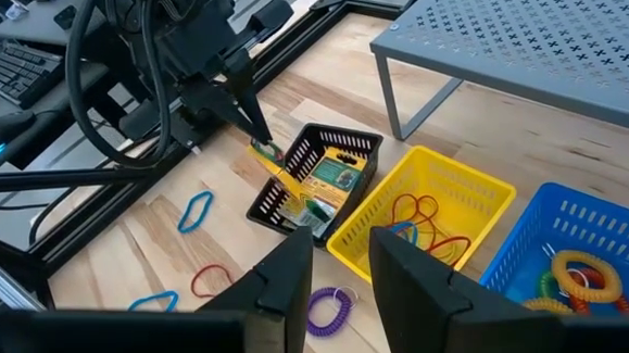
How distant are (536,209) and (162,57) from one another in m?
0.351

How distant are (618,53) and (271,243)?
37.6 cm

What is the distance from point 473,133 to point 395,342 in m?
0.417

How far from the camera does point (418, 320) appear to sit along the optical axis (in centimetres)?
6.9

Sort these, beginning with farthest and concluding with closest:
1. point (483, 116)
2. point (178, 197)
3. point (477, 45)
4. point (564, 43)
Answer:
point (178, 197) → point (483, 116) → point (477, 45) → point (564, 43)

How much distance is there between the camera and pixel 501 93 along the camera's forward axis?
468 mm

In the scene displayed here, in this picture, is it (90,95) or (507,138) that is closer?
(507,138)

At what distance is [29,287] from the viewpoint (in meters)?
0.514

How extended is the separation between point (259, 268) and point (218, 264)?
0.408 metres

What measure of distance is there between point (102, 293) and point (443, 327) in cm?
55.5

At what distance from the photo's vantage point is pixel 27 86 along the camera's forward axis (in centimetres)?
82.8

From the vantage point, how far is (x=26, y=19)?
3.279 ft

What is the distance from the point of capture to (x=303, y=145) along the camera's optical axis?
1.541 feet

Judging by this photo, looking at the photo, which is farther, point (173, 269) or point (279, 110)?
point (279, 110)

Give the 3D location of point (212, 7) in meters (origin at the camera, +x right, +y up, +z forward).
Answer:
(-0.083, 0.138, 0.285)

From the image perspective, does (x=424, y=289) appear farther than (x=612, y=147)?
No

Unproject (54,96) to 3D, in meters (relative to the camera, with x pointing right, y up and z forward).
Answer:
(-0.603, 0.186, 0.804)

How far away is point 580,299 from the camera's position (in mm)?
285

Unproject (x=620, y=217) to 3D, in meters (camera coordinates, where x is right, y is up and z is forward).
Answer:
(0.248, -0.034, 0.288)

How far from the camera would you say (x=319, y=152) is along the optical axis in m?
0.490

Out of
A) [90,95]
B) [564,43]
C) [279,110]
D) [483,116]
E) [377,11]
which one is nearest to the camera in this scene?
[564,43]

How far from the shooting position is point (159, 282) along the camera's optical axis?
0.469m

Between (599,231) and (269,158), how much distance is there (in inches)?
11.83
